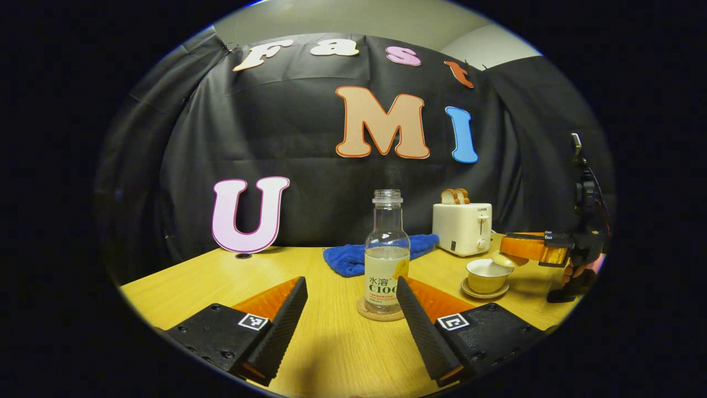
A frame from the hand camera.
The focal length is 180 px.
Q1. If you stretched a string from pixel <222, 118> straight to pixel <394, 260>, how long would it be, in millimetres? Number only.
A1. 786

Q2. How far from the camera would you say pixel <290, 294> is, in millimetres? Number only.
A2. 105

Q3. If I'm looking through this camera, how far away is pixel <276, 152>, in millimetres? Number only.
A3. 522

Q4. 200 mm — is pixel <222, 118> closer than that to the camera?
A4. No.

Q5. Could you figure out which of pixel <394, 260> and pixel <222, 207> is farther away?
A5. pixel <222, 207>

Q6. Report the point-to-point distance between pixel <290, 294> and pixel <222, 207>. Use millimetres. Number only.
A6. 531

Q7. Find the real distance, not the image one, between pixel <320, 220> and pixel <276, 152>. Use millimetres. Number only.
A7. 291

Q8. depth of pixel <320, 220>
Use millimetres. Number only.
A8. 551

